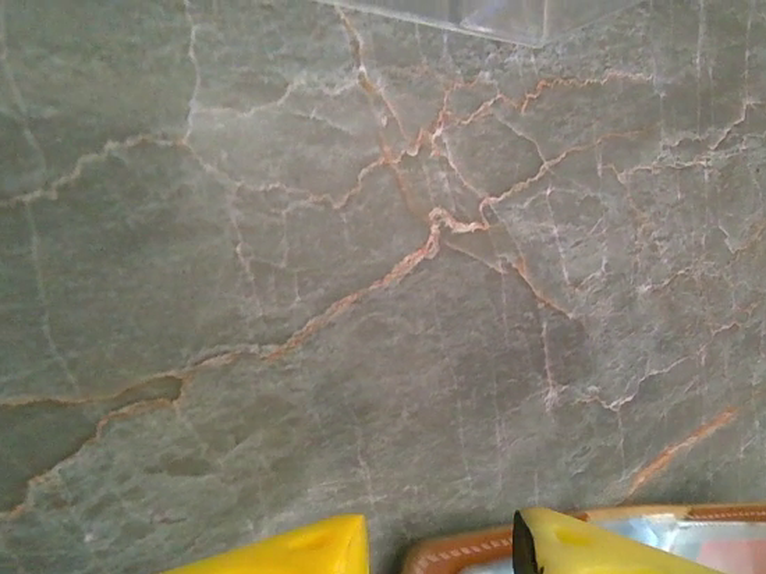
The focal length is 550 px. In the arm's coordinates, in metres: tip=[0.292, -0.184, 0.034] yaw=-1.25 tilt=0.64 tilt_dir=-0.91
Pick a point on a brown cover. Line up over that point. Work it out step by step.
Brown cover: pixel (432, 567)
Where the gripper would land: (376, 483)
Error right in the picture ~ 0.010 m
Error up in the picture ~ -0.019 m
Picture right, in the arm's axes = (cos(yaw), sin(yaw)) = (cos(-1.25), sin(-1.25)) = (0.315, -0.949)
Picture up, in the arm's axes = (-sin(yaw), cos(yaw)) = (0.949, 0.315)
Move = error right * picture right + error up * picture up = 0.010 * (0.315, -0.949) + (-0.019) * (0.949, 0.315) = (-0.015, -0.015) m
New position = tip + move = (0.292, -0.184) + (-0.015, -0.015) = (0.277, -0.199) m
Distance to move = sqrt((-0.015)**2 + (-0.015)**2) = 0.021 m
Lined up before the move (within 0.02 m)? 0.021 >= 0.02, so no
